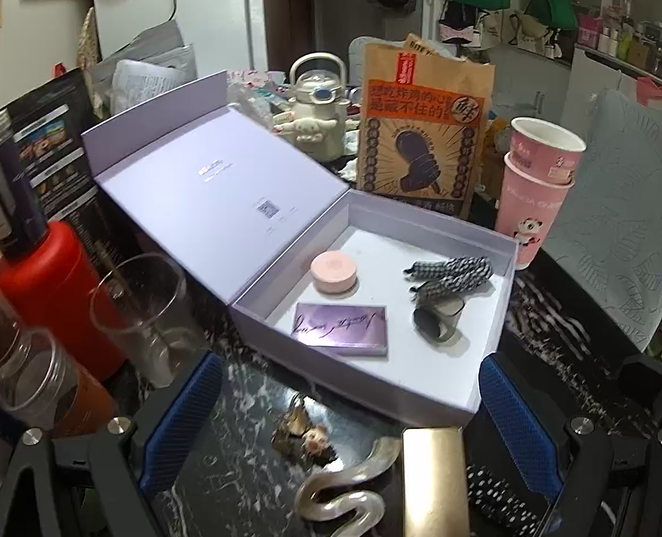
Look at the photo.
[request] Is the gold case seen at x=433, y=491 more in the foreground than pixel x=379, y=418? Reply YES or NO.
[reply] YES
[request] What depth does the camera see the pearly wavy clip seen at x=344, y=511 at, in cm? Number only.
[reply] 18.9
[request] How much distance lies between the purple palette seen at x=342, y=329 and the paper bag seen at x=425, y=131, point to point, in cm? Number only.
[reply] 24.6
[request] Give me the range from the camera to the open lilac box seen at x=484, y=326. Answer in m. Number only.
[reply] 0.333
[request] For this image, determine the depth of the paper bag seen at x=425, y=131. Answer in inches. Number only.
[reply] 14.6
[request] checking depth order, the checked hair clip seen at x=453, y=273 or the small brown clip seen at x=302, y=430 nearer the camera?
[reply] small brown clip
